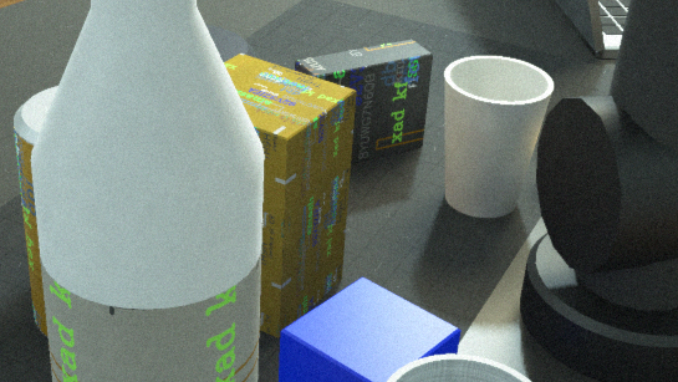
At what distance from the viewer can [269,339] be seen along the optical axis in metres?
0.588

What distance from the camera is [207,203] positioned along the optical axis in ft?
1.147

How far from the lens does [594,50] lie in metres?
0.916

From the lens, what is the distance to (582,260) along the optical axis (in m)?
0.556

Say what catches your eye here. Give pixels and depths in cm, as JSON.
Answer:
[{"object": "block", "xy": [351, 367], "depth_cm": 48.4}, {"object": "cup", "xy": [490, 131], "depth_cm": 66.2}]

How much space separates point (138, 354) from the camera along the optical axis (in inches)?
14.63

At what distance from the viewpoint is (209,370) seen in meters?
0.385

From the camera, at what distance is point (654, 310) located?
0.572m

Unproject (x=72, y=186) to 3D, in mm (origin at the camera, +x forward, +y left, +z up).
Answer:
(346, 81, 1)

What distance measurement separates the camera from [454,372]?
0.456 m
